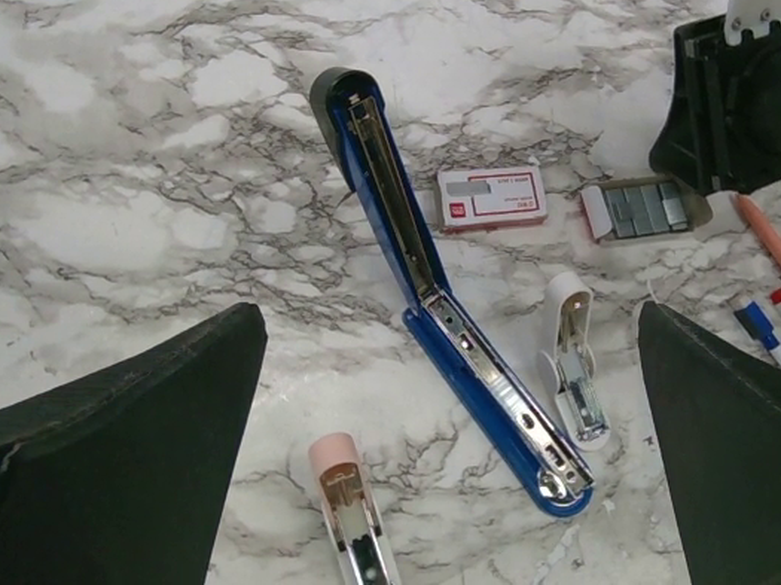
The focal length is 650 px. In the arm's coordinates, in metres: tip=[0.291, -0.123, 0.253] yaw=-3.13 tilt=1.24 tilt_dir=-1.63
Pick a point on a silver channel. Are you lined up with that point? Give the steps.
Silver channel: at (564, 484)
Spot straight below the gripper: (375, 415)
Offset right in the image ~ 0.106 m
Offset up in the image ~ -0.037 m
Image right, in the arm's axes = (cos(yaw), sin(yaw)) = (cos(-3.13), sin(-3.13)) = (-1.000, -0.012)
Image up, in the arm's axes = (-sin(yaw), cos(yaw)) = (0.012, -1.000)
Move = offset right * image right + offset up * image up = 0.106 * (-1.000, -0.012) + (-0.037) * (0.012, -1.000) = (-0.106, 0.036) m
Target = tip + move = (0.291, -0.123) + (-0.106, 0.036) = (0.185, -0.087) m
Length of the move = sqrt((-0.106)**2 + 0.036**2) = 0.112 m
Lined up (within 0.02 m)? 0.112 >= 0.02, so no
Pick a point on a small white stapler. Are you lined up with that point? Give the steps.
Small white stapler: at (564, 360)
Spot straight below the gripper: (375, 415)
Offset right in the image ~ 0.107 m
Offset up in the image ~ 0.031 m
Image right, in the arm's axes = (cos(yaw), sin(yaw)) = (cos(-3.13), sin(-3.13)) = (-1.000, -0.012)
Image up, in the arm's axes = (-sin(yaw), cos(yaw)) = (0.012, -1.000)
Move = offset right * image right + offset up * image up = 0.107 * (-1.000, -0.012) + 0.031 * (0.012, -1.000) = (-0.107, -0.032) m
Target = tip + move = (0.291, -0.123) + (-0.107, -0.032) = (0.184, -0.155) m
Length of the move = sqrt((-0.107)**2 + (-0.032)**2) = 0.112 m
Lined up (within 0.02 m)? 0.112 >= 0.02, so no
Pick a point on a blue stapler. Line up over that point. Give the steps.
Blue stapler: at (345, 97)
Spot straight below the gripper: (375, 415)
Offset right in the image ~ -0.029 m
Offset up in the image ~ 0.123 m
Image right, in the arm's axes = (cos(yaw), sin(yaw)) = (cos(-3.13), sin(-3.13)) = (-1.000, -0.012)
Image up, in the arm's axes = (-sin(yaw), cos(yaw)) = (0.012, -1.000)
Move = offset right * image right + offset up * image up = -0.029 * (-1.000, -0.012) + 0.123 * (0.012, -1.000) = (0.030, -0.123) m
Target = tip + move = (0.291, -0.123) + (0.030, -0.123) = (0.321, -0.246) m
Length of the move = sqrt(0.030**2 + (-0.123)**2) = 0.127 m
Lined up before the move (within 0.02 m)? 0.127 >= 0.02, so no
